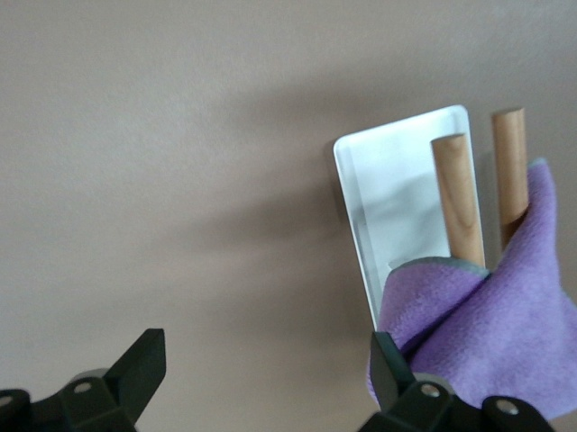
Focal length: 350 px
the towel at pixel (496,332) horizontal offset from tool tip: 101 mm to the right
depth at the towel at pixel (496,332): 154 mm
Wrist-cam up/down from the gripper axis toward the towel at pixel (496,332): up
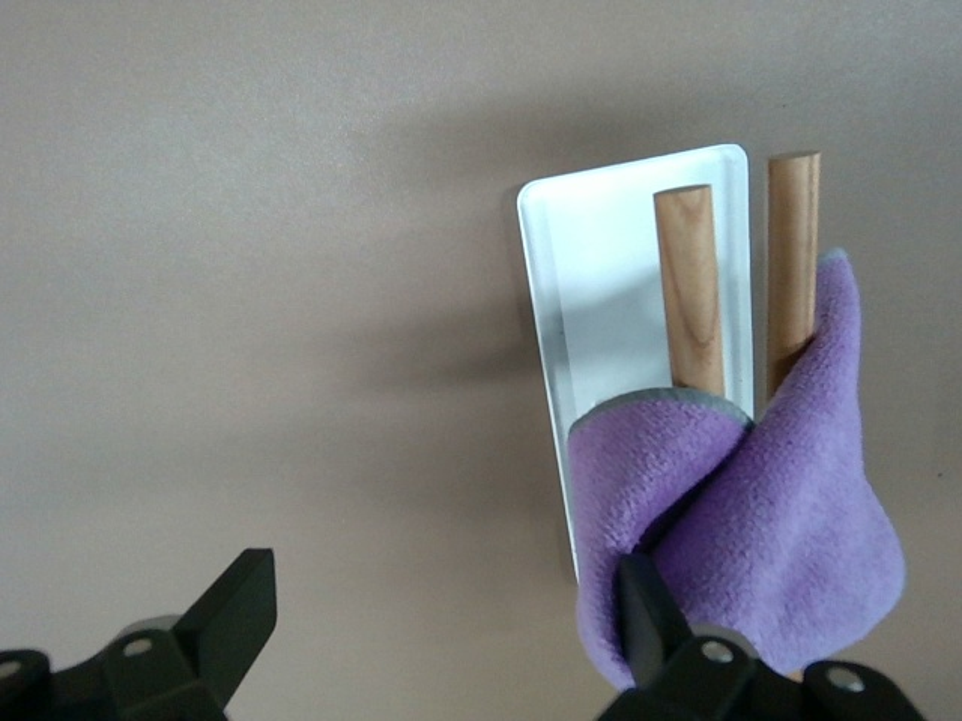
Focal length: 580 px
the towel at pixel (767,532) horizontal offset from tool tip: 85 mm to the right
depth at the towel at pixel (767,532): 154 mm
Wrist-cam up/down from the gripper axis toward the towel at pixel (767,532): up
